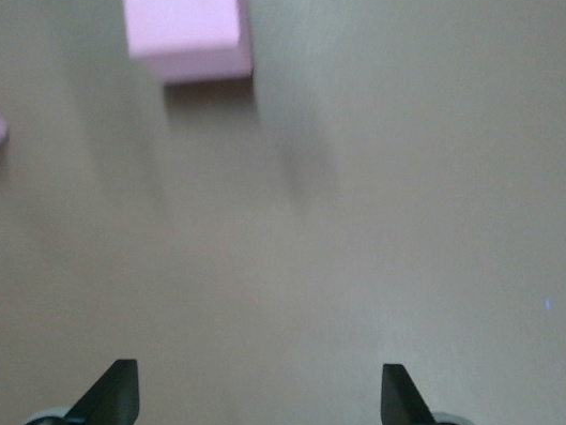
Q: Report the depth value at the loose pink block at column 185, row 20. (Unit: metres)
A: I'd estimate 0.23 m.
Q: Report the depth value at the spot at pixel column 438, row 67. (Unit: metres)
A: I'd estimate 0.28 m.
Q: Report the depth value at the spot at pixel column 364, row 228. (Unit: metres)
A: I'd estimate 0.29 m.
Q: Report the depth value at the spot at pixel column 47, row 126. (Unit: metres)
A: I'd estimate 0.30 m.
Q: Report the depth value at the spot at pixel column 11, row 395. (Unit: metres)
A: I'd estimate 0.31 m.
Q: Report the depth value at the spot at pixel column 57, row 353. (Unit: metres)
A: I'd estimate 0.31 m.
